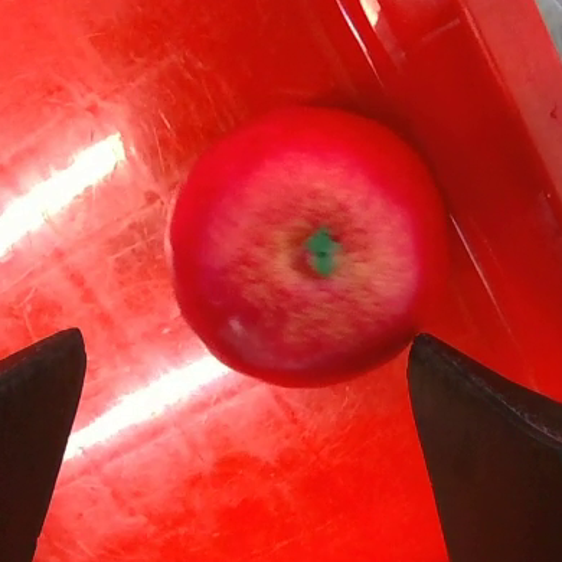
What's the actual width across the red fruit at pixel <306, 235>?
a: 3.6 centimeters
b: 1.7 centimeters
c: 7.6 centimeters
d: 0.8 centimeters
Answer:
c
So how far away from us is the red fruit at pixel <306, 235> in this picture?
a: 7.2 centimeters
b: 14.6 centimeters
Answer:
b
